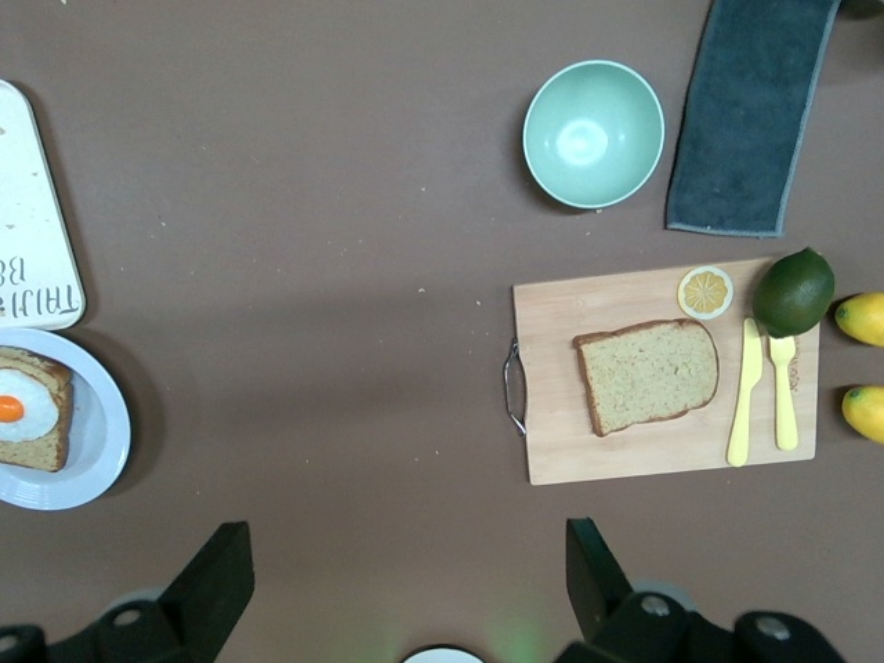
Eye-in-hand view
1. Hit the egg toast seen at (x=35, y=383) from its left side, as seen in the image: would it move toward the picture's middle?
Yes
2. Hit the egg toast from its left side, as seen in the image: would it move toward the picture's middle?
Yes
